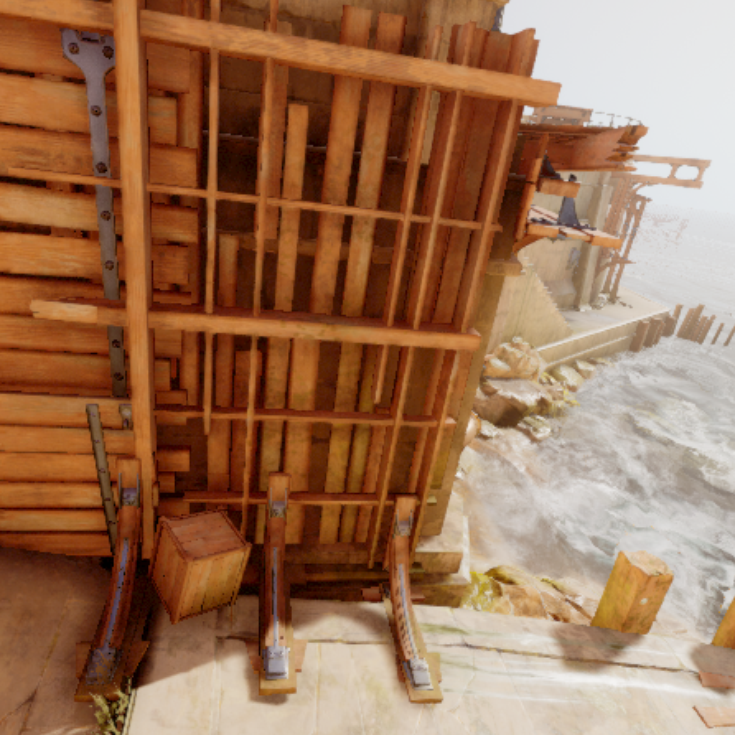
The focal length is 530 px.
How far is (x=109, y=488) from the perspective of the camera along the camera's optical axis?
4.29 metres

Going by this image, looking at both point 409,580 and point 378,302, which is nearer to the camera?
point 378,302

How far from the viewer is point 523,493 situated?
1228 centimetres

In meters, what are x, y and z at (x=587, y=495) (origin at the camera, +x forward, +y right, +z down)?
(13.21, 5.42, 3.20)

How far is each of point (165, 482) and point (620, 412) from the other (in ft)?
58.4

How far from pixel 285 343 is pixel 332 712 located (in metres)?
2.95

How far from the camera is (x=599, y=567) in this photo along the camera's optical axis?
10.6m

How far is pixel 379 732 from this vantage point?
3.89 metres

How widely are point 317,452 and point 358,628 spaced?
1.67m

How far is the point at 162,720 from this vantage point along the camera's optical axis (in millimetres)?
3401

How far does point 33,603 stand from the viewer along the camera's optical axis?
3910mm

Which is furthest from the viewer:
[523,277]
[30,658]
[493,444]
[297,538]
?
[523,277]

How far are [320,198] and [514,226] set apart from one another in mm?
1644

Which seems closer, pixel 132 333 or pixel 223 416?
pixel 132 333

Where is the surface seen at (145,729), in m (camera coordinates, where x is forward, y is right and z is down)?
(3.31, -1.49, 2.42)

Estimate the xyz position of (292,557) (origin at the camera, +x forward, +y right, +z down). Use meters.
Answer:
(5.17, -0.76, 1.92)

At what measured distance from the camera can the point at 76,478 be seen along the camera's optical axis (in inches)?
166

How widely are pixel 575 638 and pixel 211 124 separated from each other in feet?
19.4

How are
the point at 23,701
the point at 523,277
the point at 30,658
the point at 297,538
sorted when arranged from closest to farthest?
the point at 23,701 → the point at 30,658 → the point at 297,538 → the point at 523,277

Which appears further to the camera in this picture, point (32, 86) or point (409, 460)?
point (409, 460)

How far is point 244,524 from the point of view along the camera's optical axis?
4813 mm

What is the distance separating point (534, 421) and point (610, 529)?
12.8ft

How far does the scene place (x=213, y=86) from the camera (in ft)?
11.4
